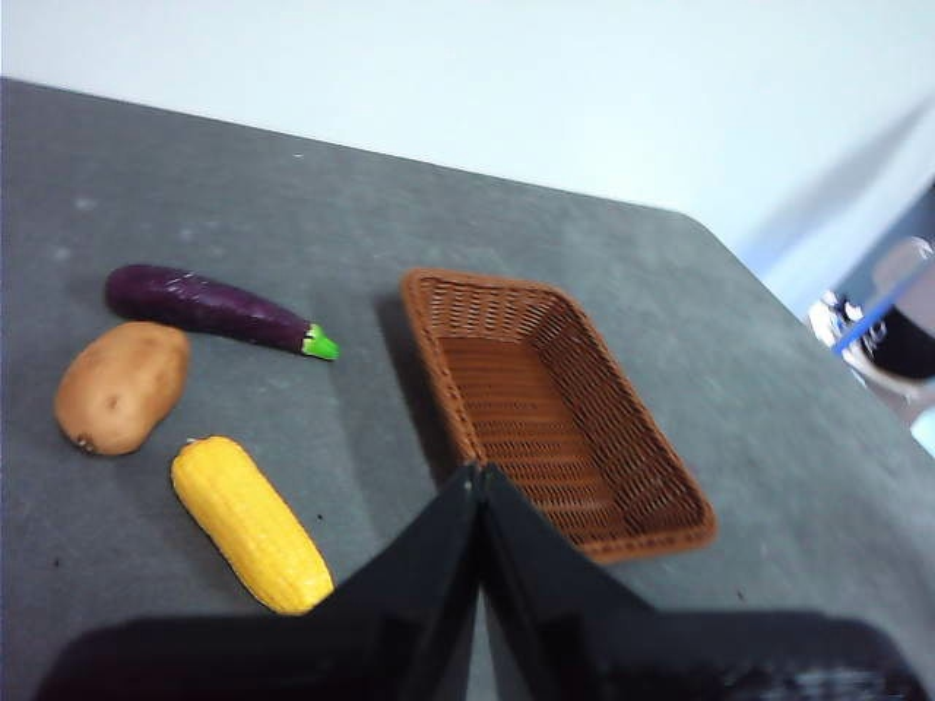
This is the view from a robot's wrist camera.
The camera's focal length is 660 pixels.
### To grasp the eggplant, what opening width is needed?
3.7 cm.

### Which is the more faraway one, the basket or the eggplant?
The basket.

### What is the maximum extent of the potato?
8.8 cm.

